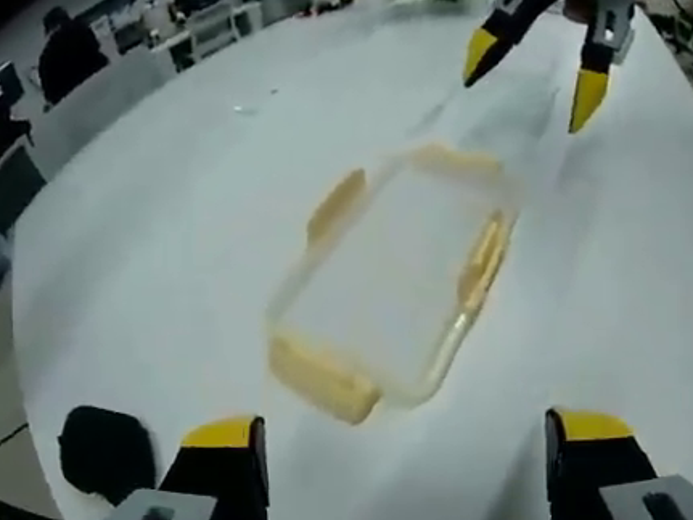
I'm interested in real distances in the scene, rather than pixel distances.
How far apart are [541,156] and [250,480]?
11.34 inches

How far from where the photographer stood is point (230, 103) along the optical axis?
0.46 meters

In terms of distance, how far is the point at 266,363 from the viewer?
18.4 centimetres

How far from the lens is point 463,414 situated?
14.2cm

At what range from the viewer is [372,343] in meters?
0.18

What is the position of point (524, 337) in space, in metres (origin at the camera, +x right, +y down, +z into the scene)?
(0.091, 0.041, 0.156)

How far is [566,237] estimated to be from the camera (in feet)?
0.61

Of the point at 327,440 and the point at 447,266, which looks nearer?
the point at 327,440

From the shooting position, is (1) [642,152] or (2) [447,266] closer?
(2) [447,266]

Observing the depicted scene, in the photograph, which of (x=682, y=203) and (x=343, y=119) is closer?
(x=682, y=203)

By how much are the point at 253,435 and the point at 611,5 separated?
31.6cm

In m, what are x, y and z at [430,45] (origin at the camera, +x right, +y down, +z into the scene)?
(0.121, -0.348, 0.464)

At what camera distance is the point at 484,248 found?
16.0 cm

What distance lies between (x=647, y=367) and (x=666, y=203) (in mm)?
153

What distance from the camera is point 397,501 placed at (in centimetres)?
12.4

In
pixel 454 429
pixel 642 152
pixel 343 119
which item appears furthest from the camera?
pixel 343 119

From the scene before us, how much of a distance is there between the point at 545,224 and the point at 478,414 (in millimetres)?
133

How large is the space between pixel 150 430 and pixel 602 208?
0.34 metres

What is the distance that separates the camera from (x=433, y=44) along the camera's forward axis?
1.537 feet

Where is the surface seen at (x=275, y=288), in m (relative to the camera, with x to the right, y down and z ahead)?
(-0.046, 0.018, 0.215)

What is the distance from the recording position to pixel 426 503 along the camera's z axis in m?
0.12

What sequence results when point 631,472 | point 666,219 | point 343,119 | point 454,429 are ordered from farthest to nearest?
point 343,119
point 666,219
point 454,429
point 631,472

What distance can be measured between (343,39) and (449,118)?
0.43 meters
